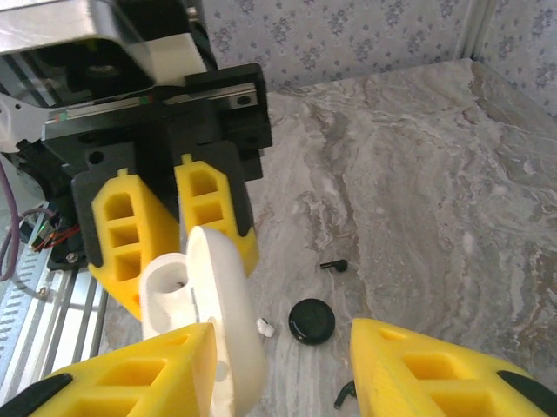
Compare point (230,15) with the black rail seen at (218,87): which one is closer to the camera? The black rail seen at (218,87)
Find the distance between point (397,254) and the camera. 41.7 cm
please estimate depth for point (112,253) 13.1 cm
Quick one: depth of point (153,322)? 11.6 cm
Camera-to-point (334,203) range? 48.1 cm
how far is the black rail seen at (218,87) from point (32,15) in real life 7.1 cm
